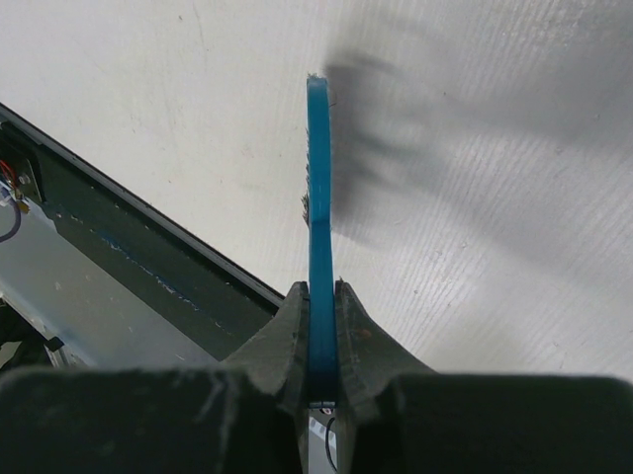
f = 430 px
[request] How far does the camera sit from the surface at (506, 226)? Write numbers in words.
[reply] Two hundred five millimetres
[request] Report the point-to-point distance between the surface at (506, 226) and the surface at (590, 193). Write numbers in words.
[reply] Thirty-nine millimetres
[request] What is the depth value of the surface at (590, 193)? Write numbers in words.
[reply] One hundred seventy-six millimetres
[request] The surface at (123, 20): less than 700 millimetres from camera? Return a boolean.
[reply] True
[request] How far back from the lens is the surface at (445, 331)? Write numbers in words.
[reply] Two hundred sixty millimetres
